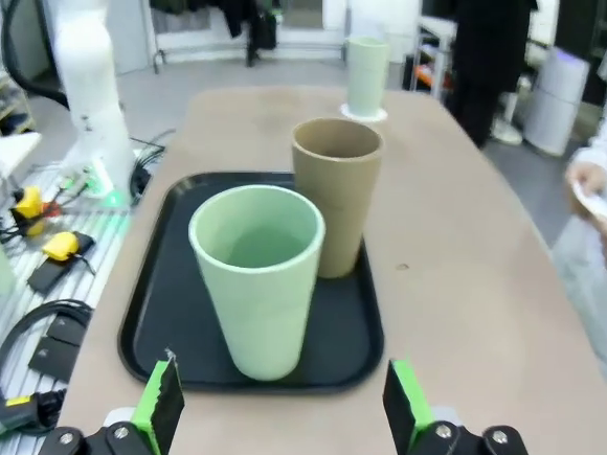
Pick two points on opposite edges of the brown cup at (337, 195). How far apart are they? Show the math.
Actual size ≈ 17.1 cm
Edge pixels: (337, 117), (337, 276)
Size in the image = 276 - 117 = 159 px
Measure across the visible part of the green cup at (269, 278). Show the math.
Actual size ≈ 7.6 cm
Edge pixels: (211, 298), (318, 262)
Size in the image = sqrt((318 - 211)^2 + (298 - 262)^2) = 113 px
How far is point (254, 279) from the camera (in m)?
0.220
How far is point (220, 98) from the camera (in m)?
0.799
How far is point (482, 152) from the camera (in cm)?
237.5
